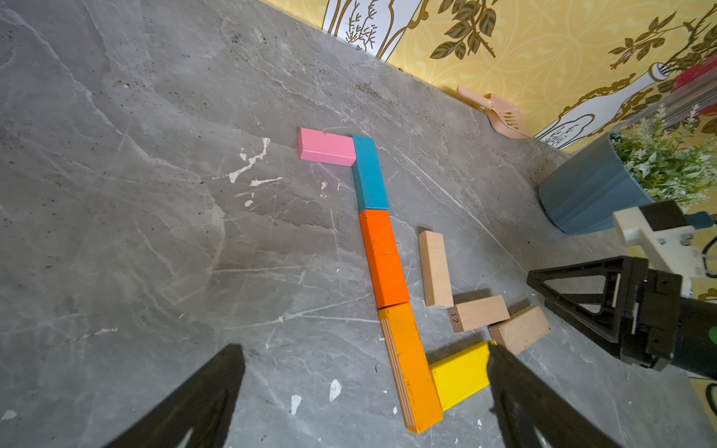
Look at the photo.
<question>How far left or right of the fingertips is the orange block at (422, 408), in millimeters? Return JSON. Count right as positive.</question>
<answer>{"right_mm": 48}</answer>
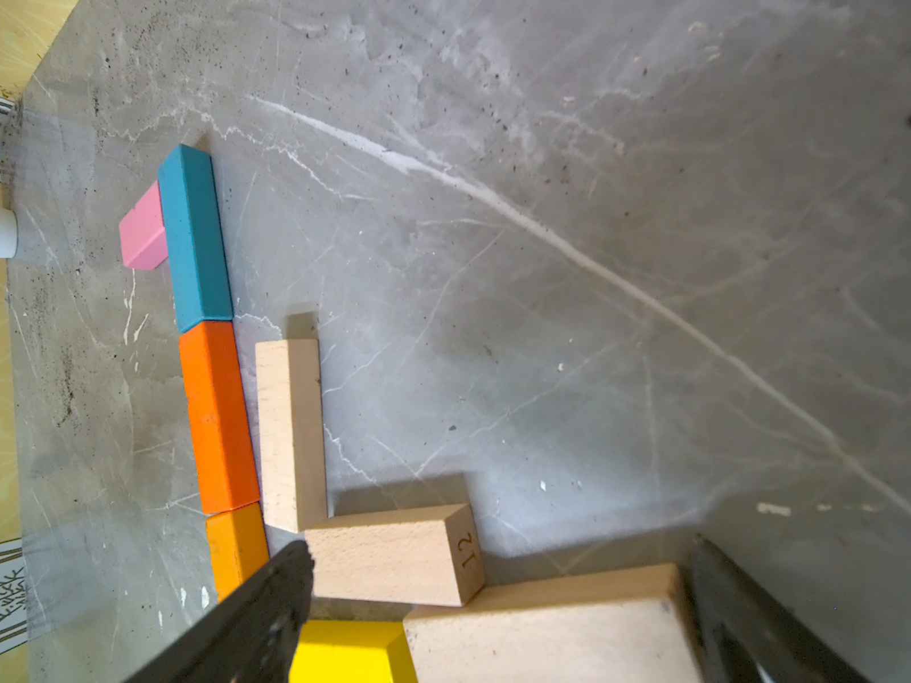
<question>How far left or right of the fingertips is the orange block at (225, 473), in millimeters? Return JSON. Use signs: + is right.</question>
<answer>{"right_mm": -132}</answer>
